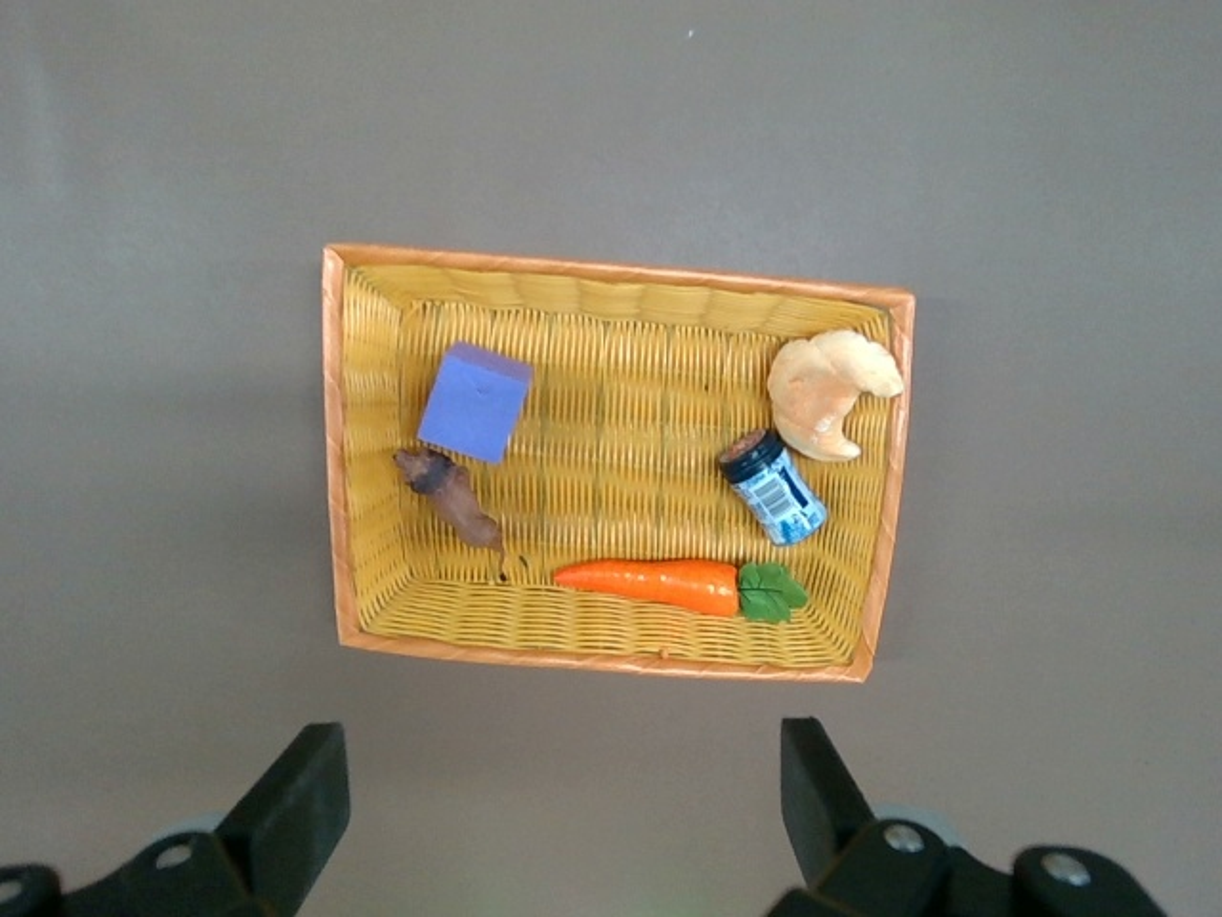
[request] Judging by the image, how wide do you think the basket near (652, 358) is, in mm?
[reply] Roughly 392 millimetres.
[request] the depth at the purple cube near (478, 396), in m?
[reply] Roughly 0.493 metres.
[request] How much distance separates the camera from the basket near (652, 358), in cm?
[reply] Roughly 55.2 centimetres.
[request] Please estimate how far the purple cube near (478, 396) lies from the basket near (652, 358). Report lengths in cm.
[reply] Roughly 13.7 centimetres.
